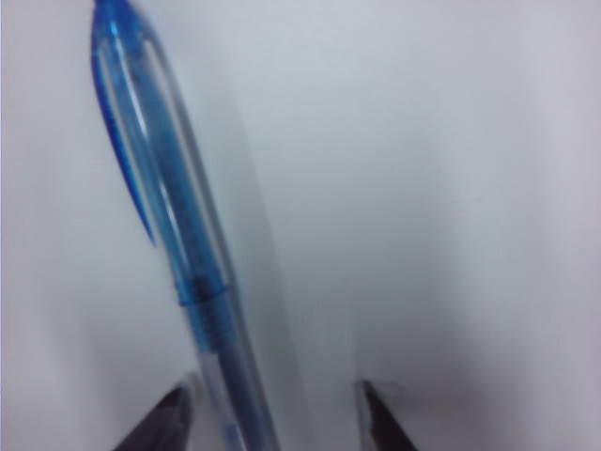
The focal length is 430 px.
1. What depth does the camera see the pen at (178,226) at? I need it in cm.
9.2 centimetres
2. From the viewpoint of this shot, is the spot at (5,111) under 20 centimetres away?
yes
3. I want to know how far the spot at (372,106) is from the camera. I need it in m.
0.093 metres
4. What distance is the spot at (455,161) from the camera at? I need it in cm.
9.4 centimetres
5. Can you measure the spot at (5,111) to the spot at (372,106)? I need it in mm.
86 millimetres
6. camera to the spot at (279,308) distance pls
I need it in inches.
4.1 inches
